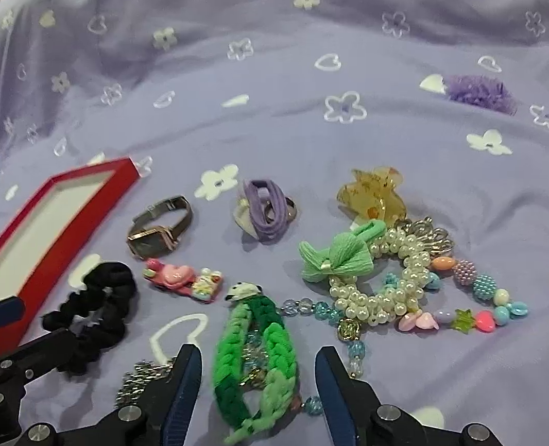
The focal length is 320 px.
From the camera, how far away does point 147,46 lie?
46.7 centimetres

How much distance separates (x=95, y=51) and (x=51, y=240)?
38.4 cm

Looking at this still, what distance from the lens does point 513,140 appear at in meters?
0.221

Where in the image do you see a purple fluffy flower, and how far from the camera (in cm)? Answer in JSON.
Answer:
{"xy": [479, 92], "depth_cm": 25.0}

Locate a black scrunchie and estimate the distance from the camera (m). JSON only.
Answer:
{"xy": [101, 303], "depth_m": 0.195}

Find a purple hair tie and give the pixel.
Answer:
[264,208]

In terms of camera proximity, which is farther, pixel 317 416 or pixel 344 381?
pixel 317 416

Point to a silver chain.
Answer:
(141,378)

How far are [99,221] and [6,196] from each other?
40.2 cm

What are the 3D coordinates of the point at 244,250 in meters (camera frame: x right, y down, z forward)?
(-0.020, 0.018, 0.211)

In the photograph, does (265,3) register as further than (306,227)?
Yes

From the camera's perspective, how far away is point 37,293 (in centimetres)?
22.3

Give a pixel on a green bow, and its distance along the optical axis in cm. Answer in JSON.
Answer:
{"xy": [352, 272], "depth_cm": 15.6}

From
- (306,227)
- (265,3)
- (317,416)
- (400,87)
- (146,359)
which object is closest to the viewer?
(317,416)

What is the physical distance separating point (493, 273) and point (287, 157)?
0.187m

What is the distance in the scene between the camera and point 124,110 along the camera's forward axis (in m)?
0.471

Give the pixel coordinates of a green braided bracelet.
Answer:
(254,360)

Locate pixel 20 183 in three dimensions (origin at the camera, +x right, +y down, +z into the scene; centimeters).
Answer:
(-49.5, -10.1, 47.8)

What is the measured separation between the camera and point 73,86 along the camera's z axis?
494 mm

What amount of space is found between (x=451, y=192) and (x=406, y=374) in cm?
13.5

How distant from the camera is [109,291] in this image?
0.197 m

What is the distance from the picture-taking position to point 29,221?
376 mm

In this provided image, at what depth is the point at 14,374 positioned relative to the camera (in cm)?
9.5
